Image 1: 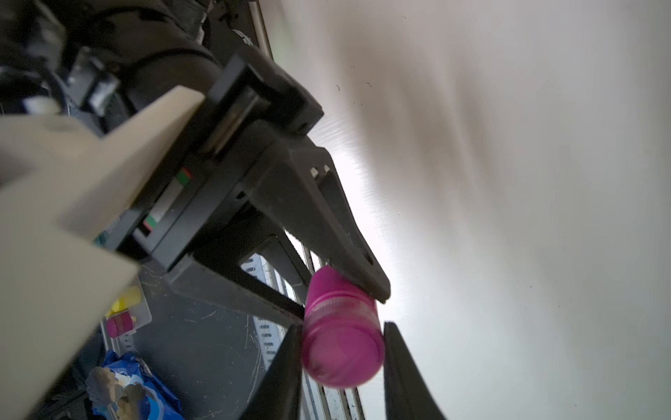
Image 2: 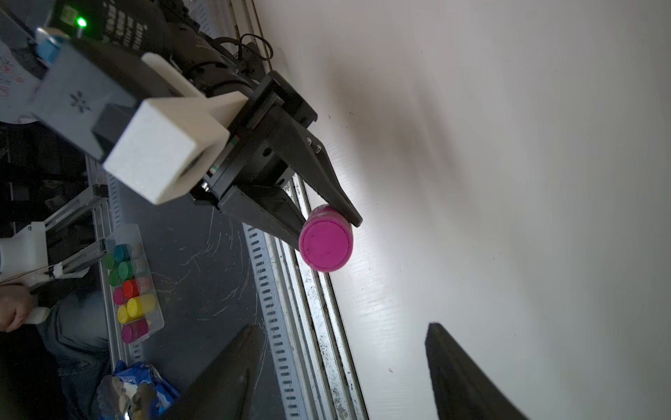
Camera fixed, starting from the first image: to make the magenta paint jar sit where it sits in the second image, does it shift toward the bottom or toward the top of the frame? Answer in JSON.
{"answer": "toward the top"}
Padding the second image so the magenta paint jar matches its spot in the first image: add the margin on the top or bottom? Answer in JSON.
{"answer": "top"}
